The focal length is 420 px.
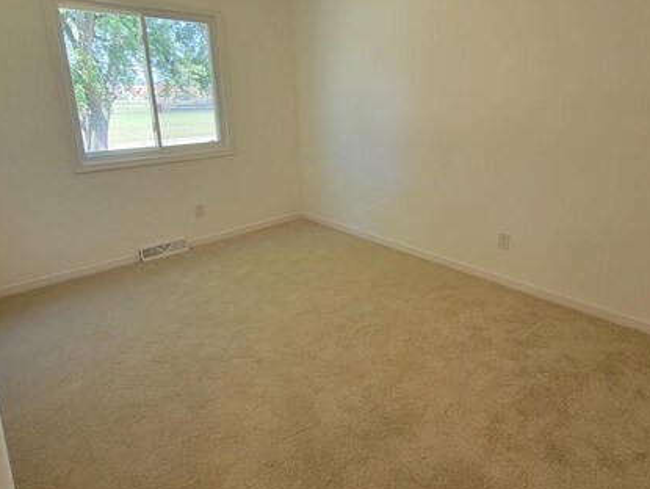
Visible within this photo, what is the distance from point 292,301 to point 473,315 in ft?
4.01

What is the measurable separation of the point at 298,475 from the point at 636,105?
2.45 m

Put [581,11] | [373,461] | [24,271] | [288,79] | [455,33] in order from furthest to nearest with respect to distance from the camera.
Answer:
[288,79] → [24,271] → [455,33] → [581,11] → [373,461]

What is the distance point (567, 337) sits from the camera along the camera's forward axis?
238 cm

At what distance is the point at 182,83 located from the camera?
3.74 metres

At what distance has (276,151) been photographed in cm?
446

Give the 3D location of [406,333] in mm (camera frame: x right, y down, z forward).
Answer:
(503, 515, 2551)

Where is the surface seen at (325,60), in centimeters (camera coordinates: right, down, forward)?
(1, -179, 393)

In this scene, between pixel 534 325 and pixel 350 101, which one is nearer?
pixel 534 325

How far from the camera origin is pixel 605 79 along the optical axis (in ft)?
7.04

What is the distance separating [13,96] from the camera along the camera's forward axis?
9.85 feet

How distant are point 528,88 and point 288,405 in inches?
91.0

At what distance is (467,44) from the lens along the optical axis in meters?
2.72

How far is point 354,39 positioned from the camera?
3549 mm

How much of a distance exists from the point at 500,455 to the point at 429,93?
2438 mm

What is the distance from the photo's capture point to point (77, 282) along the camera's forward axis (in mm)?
3490

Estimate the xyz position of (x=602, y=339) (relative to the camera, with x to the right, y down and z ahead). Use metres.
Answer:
(1.61, 0.54, 2.34)

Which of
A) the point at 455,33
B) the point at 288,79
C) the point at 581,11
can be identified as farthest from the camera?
the point at 288,79

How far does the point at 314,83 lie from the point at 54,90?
2144mm

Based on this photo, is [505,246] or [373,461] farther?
[505,246]

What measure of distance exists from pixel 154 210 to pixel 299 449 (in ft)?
8.74

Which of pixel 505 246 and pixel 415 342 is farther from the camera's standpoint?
pixel 505 246

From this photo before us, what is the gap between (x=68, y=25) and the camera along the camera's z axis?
3.11 metres
